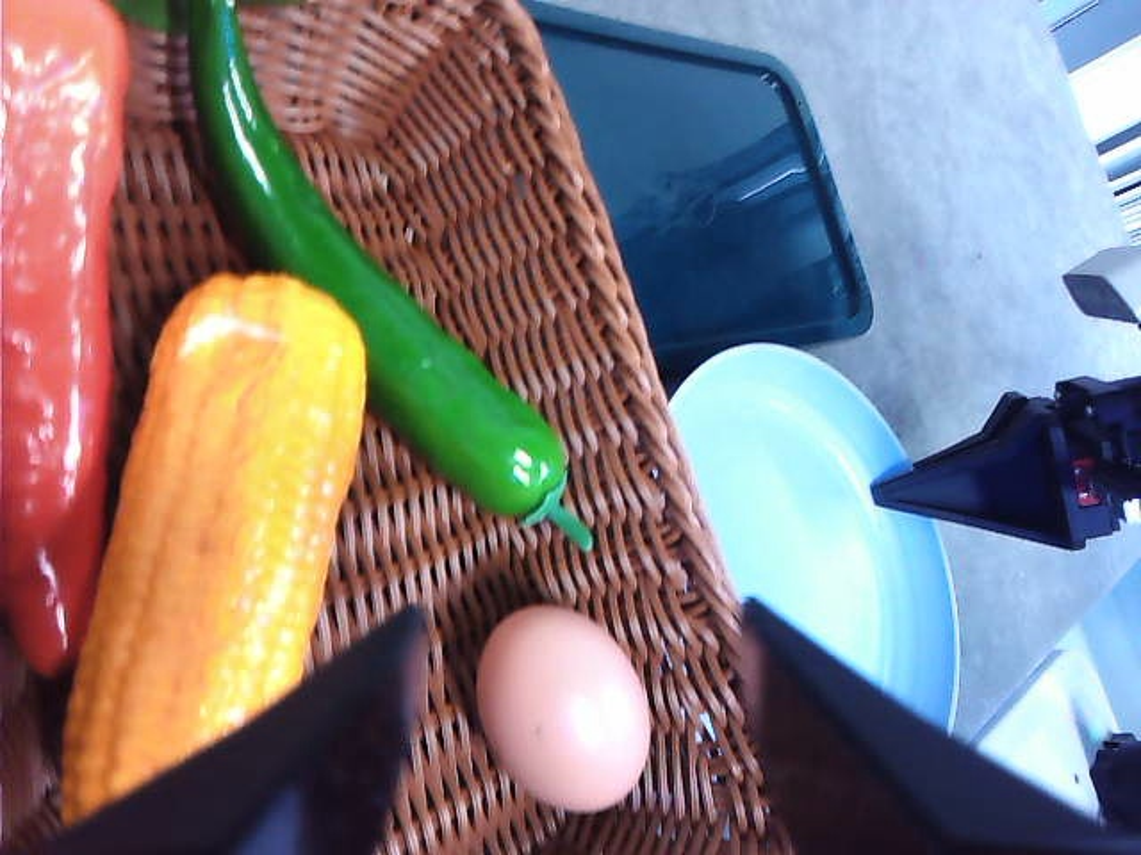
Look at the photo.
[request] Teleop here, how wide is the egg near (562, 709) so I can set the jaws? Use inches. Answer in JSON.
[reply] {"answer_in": 1.7}
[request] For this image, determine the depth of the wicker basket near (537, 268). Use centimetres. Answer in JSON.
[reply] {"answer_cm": 25.2}
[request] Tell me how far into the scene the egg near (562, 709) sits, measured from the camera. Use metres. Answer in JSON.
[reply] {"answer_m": 0.210}
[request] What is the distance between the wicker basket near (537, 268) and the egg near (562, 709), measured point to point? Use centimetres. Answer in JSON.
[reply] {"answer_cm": 13.0}
